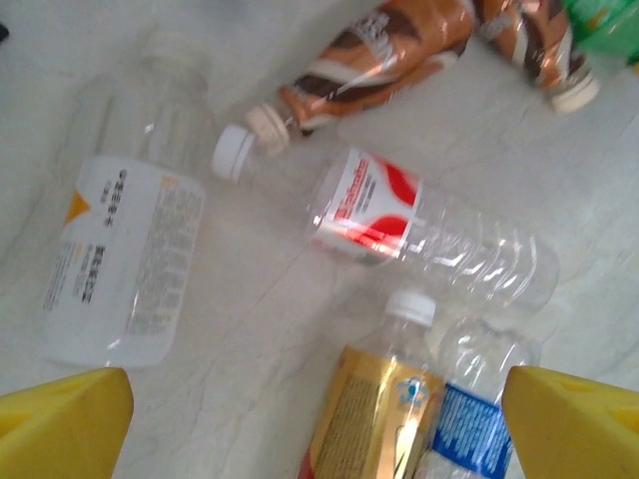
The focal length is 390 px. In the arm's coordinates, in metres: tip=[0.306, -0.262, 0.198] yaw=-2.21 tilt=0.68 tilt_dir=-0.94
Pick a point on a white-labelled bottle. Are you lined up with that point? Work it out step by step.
White-labelled bottle: pixel (125, 259)
Going straight down, the gripper lands at: (254, 342)
Offset right in the picture ≈ -0.068 m
Offset up in the picture ≈ 0.044 m
Picture right, in the arm's axes = (cos(yaw), sin(yaw)) = (cos(-2.21), sin(-2.21)) = (-0.597, -0.803)
Picture up, in the arm's axes = (-sin(yaw), cos(yaw)) = (0.803, -0.597)
Move = offset right × picture right + offset up × picture up = -0.068 × (-0.597, -0.803) + 0.044 × (0.803, -0.597) = (0.076, 0.028) m
Goal = tip + move = (0.306, -0.262) + (0.076, 0.028) = (0.382, -0.234) m
Distance to move = √(0.076² + 0.028²) = 0.081 m
Lined up (within 0.02 m)? 0.081 ≥ 0.02, so no
